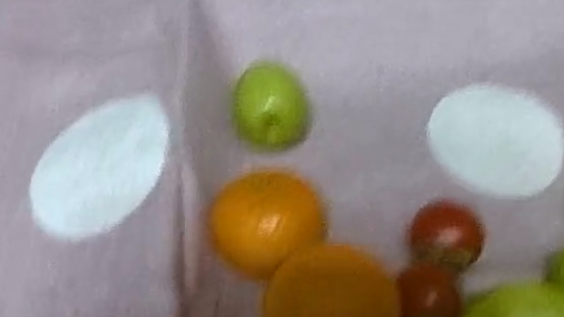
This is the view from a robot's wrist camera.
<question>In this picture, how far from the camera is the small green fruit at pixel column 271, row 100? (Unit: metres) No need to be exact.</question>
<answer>Close to 0.27 metres.</answer>
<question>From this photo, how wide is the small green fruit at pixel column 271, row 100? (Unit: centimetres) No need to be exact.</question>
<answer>Just about 3 centimetres.</answer>
